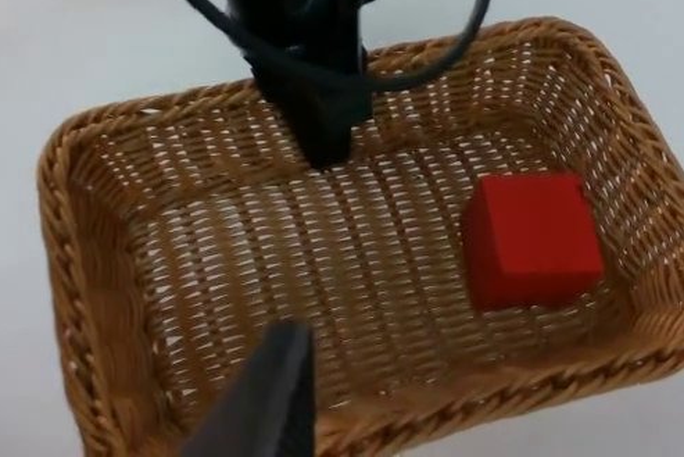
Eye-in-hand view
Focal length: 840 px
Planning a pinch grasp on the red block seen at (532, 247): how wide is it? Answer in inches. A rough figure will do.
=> roughly 3 in
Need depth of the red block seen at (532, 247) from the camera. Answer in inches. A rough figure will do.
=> 18 in.
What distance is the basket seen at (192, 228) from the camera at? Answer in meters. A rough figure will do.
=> The camera is 0.50 m from the basket seen at (192, 228).
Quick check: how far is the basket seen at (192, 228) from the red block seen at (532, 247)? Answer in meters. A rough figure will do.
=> Somewhere around 0.20 m.
